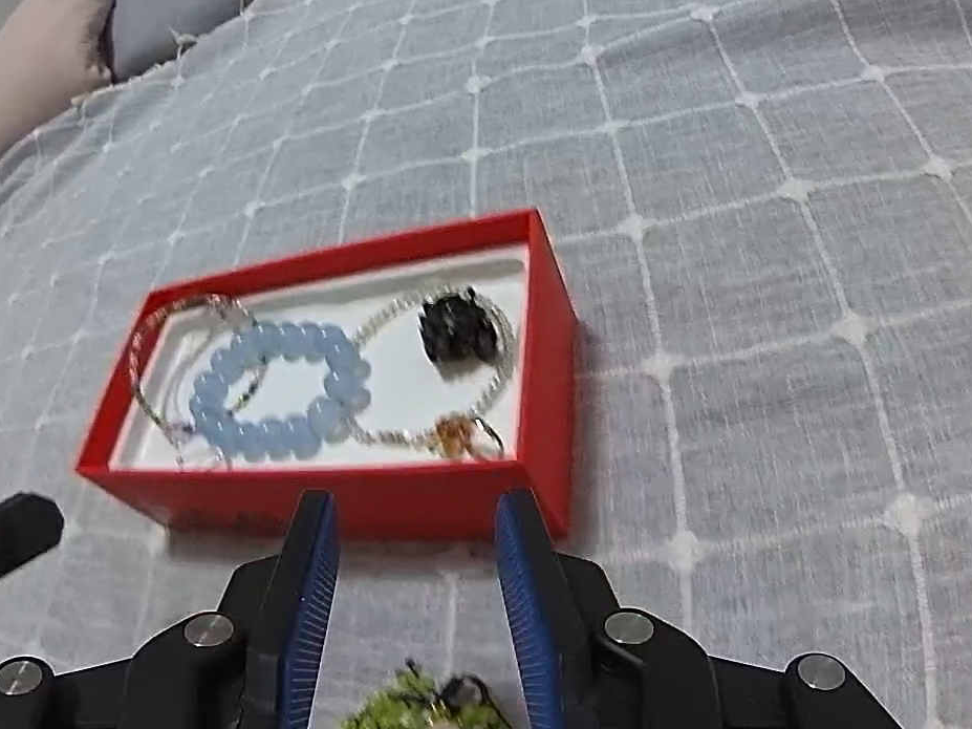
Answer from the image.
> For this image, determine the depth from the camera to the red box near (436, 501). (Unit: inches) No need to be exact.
I'd say 7in.
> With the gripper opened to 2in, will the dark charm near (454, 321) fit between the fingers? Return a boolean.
True
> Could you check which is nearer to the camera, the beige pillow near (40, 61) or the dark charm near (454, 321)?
The dark charm is in front.
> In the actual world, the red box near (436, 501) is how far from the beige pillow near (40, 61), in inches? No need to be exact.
It's about 34in.
